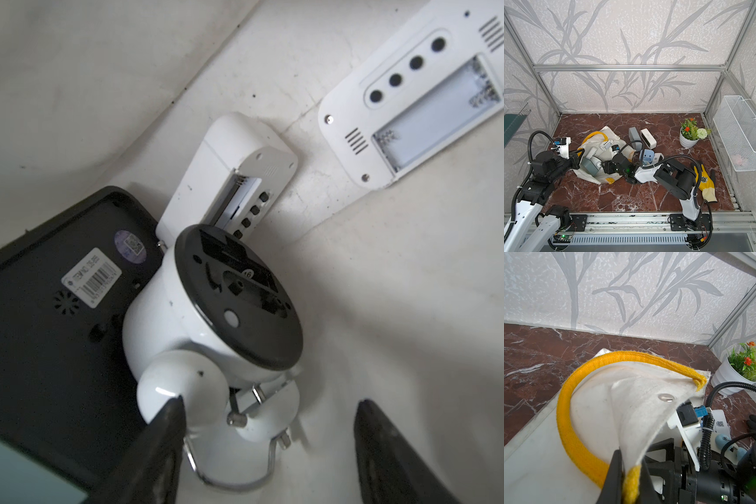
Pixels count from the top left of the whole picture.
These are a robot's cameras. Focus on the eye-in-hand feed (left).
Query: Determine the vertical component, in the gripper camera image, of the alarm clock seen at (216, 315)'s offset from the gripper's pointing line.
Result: up 0.7 cm
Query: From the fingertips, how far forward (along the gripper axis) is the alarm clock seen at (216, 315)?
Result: 3.5 cm
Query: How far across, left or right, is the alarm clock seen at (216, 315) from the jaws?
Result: left 2.2 cm
